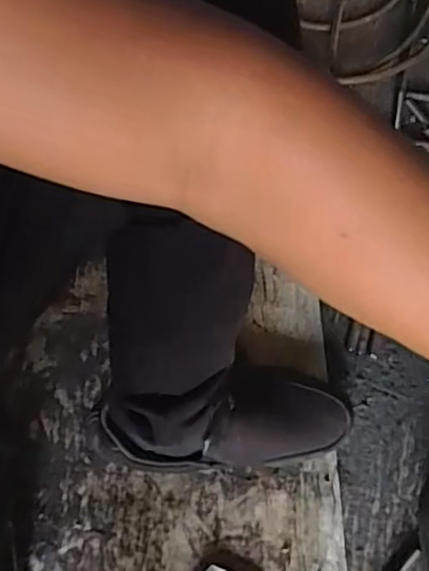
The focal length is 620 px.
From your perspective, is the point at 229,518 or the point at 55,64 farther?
the point at 229,518

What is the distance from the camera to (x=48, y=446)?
675mm

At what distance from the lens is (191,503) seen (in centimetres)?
64.6

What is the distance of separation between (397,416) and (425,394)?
40 mm

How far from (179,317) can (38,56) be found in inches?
12.95

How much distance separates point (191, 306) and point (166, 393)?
9.8cm

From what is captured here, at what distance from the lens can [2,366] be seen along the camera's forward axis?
70.5 centimetres

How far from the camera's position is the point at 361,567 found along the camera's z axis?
2.047 feet

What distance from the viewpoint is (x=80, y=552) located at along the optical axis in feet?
2.060

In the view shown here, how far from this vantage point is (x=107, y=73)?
182mm

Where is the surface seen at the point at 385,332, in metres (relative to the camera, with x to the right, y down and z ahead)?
(0.071, 0.019, 0.255)

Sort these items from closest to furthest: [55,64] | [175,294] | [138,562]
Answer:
1. [55,64]
2. [175,294]
3. [138,562]

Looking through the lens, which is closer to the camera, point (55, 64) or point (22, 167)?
point (55, 64)

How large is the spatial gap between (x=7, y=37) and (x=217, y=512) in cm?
56.1

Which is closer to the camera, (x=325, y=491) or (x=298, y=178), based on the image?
(x=298, y=178)

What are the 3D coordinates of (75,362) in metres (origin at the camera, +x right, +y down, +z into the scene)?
(-0.155, 0.085, 0.710)

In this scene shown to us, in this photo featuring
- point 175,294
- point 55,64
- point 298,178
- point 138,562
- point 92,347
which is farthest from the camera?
point 92,347

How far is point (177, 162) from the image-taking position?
0.206 meters

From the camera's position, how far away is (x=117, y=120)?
7.51 inches

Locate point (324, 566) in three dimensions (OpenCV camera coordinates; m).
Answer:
(0.109, 0.275, 0.621)

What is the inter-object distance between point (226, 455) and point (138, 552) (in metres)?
0.136

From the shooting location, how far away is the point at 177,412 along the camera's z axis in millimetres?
536

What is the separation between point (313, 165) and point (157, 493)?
522mm
